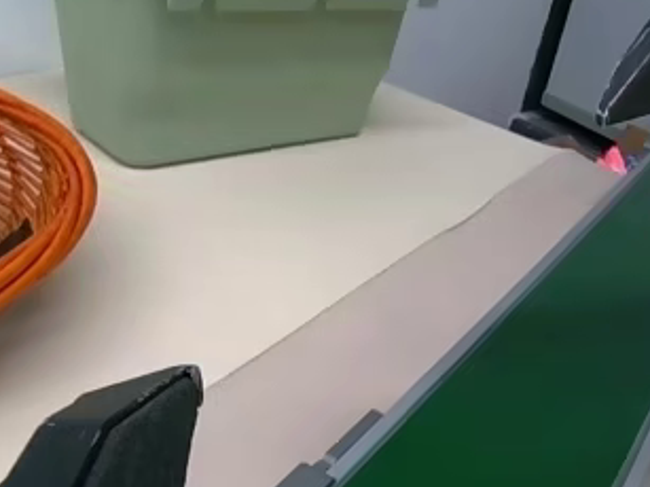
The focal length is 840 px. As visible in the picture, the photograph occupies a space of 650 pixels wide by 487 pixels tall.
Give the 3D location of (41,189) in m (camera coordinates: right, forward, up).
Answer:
(-0.146, 0.455, 0.027)

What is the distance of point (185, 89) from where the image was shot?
0.590m

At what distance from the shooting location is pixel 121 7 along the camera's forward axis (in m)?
0.558

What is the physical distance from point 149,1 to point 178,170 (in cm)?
12.6

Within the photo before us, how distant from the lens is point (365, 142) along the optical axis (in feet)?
2.486

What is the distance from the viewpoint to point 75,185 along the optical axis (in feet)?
1.394

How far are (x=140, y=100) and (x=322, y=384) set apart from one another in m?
0.257

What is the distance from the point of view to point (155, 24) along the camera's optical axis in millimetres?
550

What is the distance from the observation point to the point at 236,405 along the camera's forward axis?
399 millimetres

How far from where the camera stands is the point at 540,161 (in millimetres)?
803

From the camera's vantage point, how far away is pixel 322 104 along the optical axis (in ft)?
2.309

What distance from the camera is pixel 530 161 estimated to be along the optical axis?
79.7cm

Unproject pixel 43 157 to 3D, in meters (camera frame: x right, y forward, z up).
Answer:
(-0.146, 0.460, 0.044)

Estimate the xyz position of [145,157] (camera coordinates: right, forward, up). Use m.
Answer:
(-0.124, 0.607, 0.058)

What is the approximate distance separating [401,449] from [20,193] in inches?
10.95
